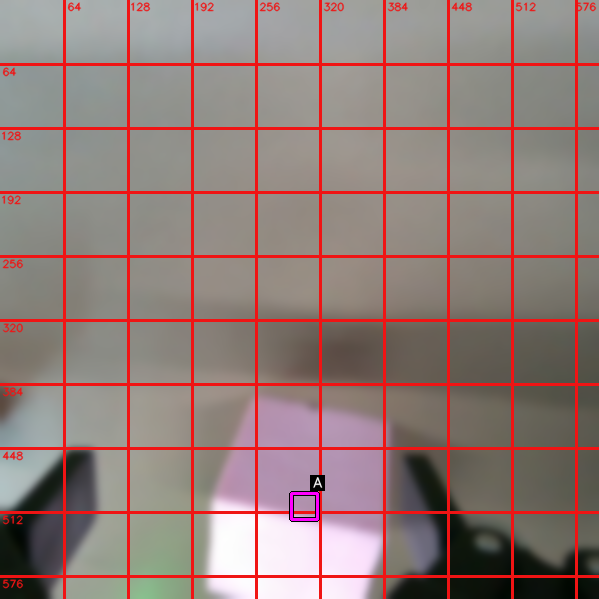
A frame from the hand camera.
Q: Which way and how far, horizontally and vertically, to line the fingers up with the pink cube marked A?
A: Right 1.8 cm, down 1.8 cm
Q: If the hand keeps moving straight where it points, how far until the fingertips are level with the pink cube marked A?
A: 1.7 cm
